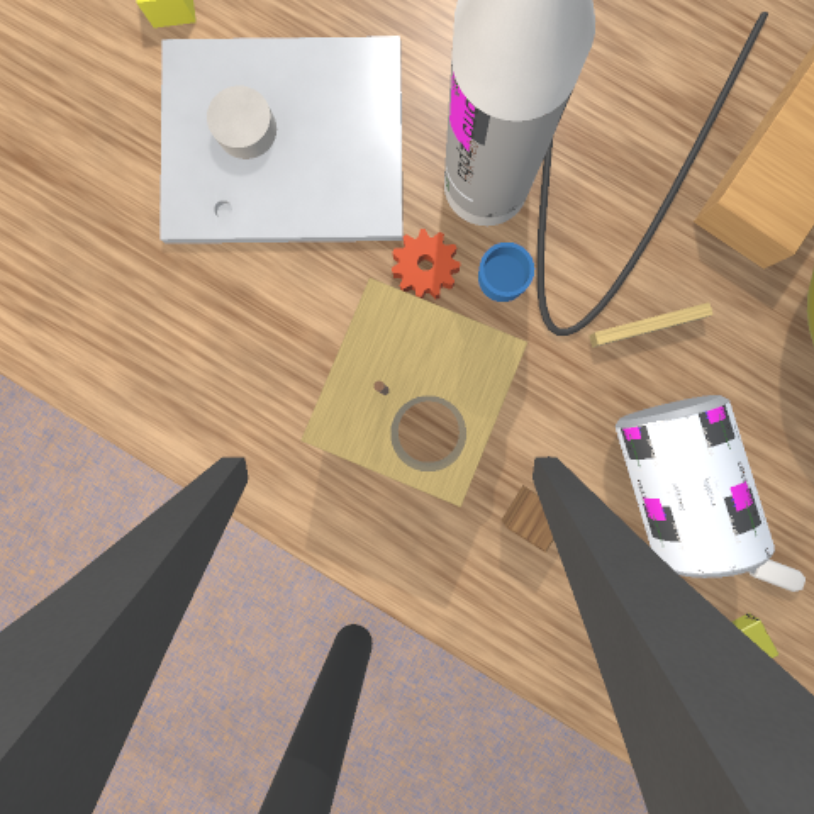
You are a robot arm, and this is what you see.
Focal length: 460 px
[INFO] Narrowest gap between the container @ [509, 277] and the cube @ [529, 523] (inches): 5.7 inches
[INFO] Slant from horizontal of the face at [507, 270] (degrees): 0 degrees
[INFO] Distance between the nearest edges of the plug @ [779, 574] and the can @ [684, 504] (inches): 1.0 inches
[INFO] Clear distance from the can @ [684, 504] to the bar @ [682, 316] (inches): 2.3 inches
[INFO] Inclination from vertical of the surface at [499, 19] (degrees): 27 degrees
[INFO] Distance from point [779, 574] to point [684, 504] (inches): 5.2 inches
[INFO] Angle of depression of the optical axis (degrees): 86 degrees
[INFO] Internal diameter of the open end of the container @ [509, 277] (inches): 1.4 inches
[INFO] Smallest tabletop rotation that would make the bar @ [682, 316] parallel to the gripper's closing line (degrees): 15 degrees
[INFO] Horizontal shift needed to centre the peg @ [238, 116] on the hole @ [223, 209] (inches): 2.6 inches
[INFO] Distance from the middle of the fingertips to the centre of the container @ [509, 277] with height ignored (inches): 5.8 inches
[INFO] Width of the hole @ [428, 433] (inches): 1.9 inches
